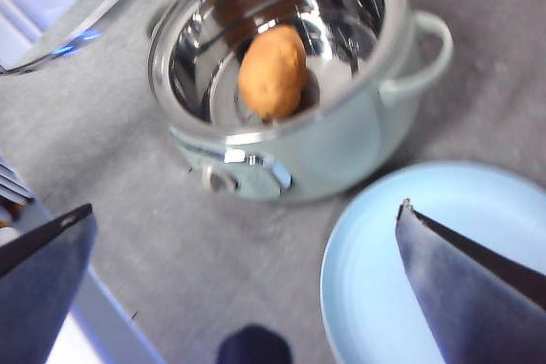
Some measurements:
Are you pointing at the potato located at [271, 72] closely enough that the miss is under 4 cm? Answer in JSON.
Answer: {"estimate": true}
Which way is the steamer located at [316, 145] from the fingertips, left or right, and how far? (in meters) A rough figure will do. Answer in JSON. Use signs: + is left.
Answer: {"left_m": -0.05}
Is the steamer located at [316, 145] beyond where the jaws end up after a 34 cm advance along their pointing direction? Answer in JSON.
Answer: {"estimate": false}
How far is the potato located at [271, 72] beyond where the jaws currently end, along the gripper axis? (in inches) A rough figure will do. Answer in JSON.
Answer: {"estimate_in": 11}
